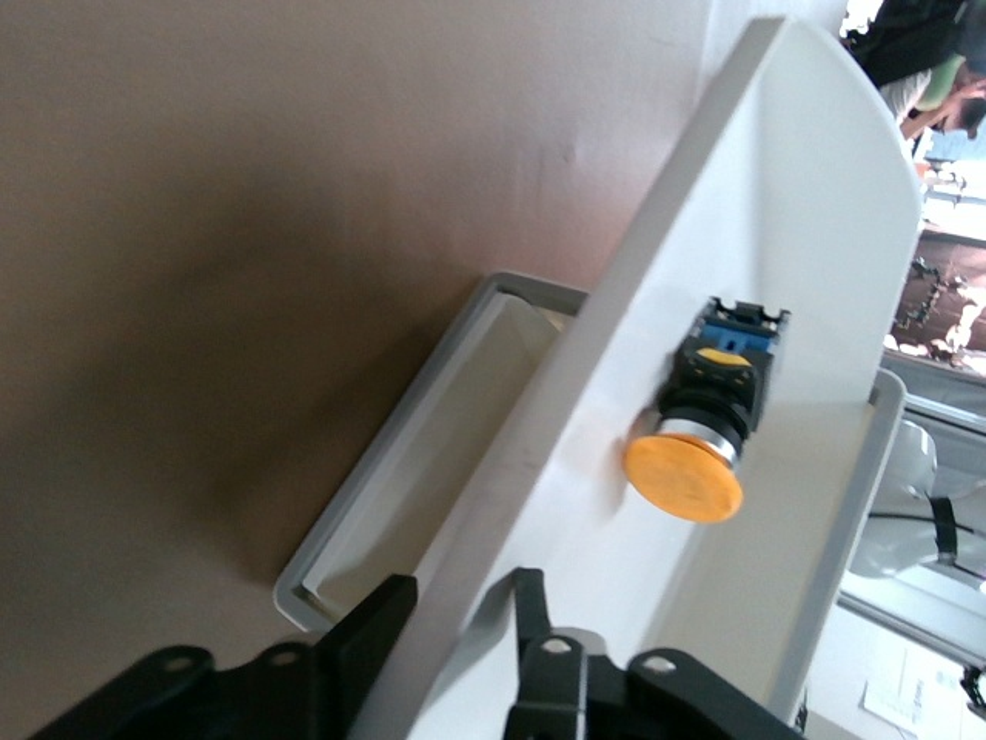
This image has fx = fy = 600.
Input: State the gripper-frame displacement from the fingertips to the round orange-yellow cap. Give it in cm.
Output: 7.3 centimeters to the right / 2.4 centimeters up / 4.8 centimeters forward.
